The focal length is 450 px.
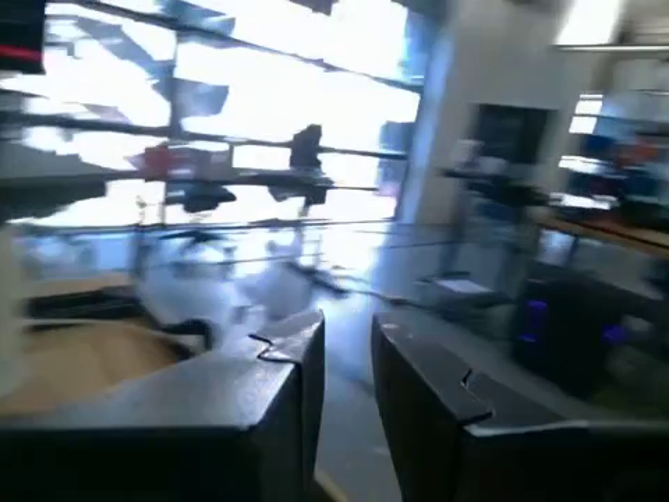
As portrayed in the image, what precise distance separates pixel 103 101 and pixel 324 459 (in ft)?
9.465

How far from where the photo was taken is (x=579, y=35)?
4068 mm

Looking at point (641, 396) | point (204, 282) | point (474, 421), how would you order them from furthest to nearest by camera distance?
point (204, 282), point (641, 396), point (474, 421)

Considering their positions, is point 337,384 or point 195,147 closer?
point 337,384

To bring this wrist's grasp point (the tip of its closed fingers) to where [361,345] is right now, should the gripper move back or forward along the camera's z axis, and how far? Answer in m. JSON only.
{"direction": "forward", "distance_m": 2.481}

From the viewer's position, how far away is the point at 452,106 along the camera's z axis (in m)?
4.210

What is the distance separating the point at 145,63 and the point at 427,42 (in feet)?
8.313

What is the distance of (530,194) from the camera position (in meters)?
2.960

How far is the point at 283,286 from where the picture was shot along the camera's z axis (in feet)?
10.631

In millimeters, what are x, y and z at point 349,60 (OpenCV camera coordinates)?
(123, -1713, 4081)

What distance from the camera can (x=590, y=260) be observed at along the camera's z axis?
9.706 ft

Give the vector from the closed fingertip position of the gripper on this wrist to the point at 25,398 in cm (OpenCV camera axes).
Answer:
(-34.8, 14.5, 36.9)

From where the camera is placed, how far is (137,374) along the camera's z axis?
0.561m

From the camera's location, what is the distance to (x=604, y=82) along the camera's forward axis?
13.331ft

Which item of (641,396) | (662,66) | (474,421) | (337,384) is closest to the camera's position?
(474,421)

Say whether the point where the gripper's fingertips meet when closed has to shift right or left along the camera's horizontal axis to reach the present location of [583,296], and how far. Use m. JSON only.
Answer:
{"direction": "right", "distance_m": 1.322}

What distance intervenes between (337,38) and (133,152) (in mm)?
2020

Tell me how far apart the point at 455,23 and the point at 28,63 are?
12.734 ft

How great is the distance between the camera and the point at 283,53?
12.315 feet

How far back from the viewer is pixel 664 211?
2.793 meters

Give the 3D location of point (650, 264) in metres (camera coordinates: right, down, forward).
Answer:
(1.836, 0.078, 2.725)

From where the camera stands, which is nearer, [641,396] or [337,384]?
[337,384]

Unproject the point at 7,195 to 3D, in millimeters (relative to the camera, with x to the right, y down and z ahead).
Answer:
(-587, -99, 772)

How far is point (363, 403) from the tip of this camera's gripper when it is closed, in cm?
207.0

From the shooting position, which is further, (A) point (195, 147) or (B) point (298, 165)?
(B) point (298, 165)

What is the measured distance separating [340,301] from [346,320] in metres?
0.273

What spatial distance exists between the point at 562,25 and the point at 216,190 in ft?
10.976
